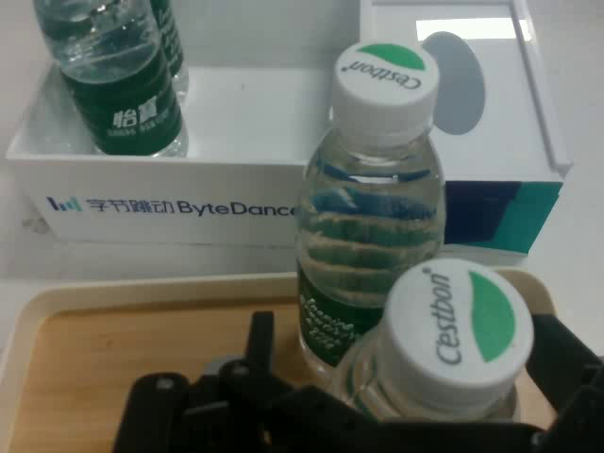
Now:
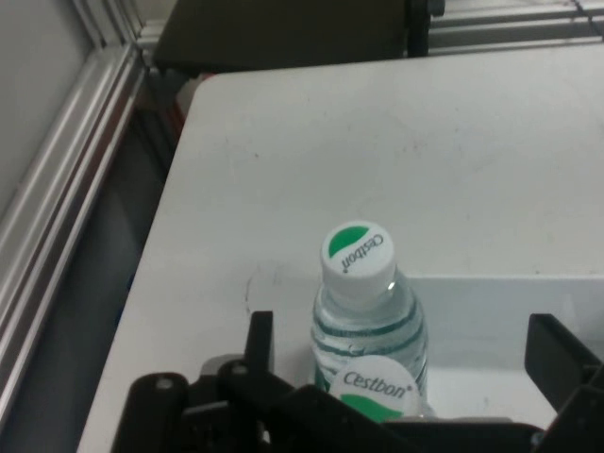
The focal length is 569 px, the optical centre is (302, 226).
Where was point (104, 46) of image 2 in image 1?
out of view
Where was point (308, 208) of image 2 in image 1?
out of view
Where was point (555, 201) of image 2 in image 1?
out of view
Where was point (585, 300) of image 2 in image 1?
out of view
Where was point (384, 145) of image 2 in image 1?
out of view
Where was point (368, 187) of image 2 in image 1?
out of view
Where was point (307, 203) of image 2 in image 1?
out of view
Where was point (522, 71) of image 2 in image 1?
out of view
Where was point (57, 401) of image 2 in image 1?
out of view
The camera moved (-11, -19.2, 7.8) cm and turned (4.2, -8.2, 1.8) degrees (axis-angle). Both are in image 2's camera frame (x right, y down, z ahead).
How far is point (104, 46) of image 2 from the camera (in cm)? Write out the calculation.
In image 1: out of view, so can't triangulate
Estimated depth: about 82.3 cm
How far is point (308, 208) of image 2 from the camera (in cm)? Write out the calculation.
In image 1: out of view, so can't triangulate
Estimated depth: about 51.5 cm
